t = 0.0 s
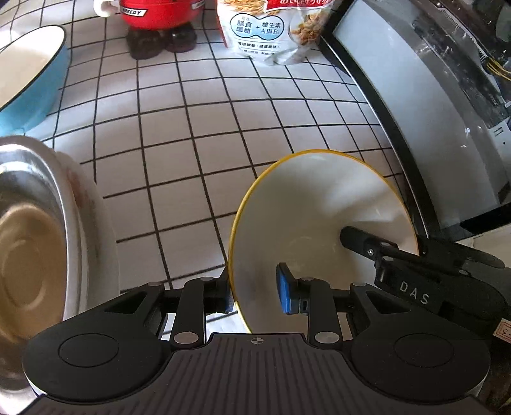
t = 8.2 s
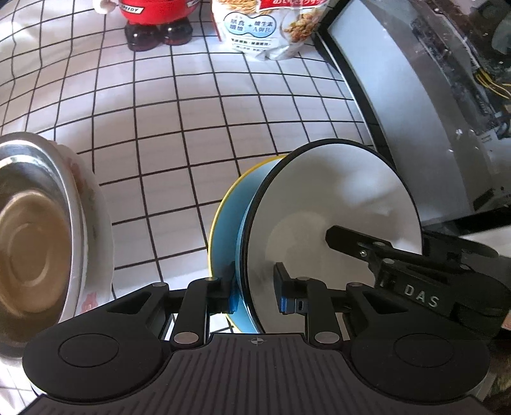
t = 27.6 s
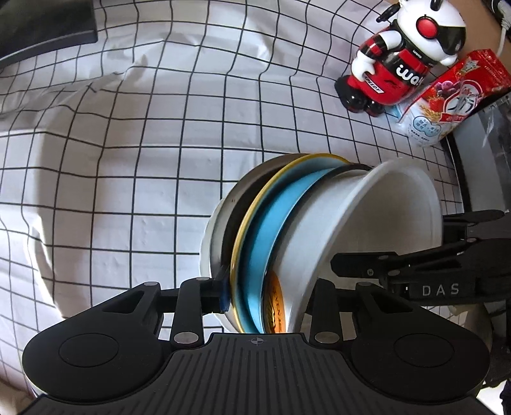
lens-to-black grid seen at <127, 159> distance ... 0.236 m.
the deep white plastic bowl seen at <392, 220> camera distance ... 0.156 m.
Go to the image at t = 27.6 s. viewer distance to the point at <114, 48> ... 0.222 m.
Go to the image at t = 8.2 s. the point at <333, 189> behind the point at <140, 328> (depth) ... 0.098 m.
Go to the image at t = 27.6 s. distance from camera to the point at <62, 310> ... 0.172 m.
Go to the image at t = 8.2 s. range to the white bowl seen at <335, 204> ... 0.164 m.
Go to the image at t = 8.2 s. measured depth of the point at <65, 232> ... 0.148 m.
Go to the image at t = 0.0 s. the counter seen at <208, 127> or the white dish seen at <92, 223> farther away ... The counter.
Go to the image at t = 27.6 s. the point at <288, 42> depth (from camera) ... 0.271 m.
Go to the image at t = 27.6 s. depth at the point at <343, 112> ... 0.333 m.
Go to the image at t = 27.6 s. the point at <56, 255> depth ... 0.183 m.
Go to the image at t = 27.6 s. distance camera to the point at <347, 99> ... 0.325 m.
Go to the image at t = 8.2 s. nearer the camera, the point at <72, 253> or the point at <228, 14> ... The point at <72, 253>.
